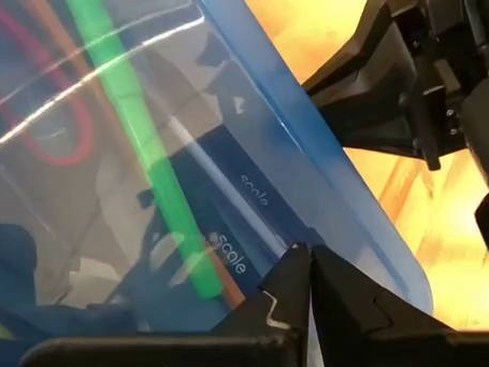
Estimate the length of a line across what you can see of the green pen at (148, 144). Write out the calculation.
Actual span: about 1.0 cm
Edge pixels: (134, 151), (160, 139)
Apparent span = sqrt((160 - 134)^2 + (151 - 139)^2) = 29 px
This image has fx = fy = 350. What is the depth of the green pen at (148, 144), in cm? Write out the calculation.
Depth = focal length * actual span / apparent span = 350 * 1.0 / 29 = 12.1 cm
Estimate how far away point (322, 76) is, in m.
0.18
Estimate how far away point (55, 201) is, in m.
0.11
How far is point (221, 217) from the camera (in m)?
0.14
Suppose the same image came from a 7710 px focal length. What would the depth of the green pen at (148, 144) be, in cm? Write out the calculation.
Depth = focal length * actual span / apparent span = 7710 * 1.0 / 29 = 265.9 cm
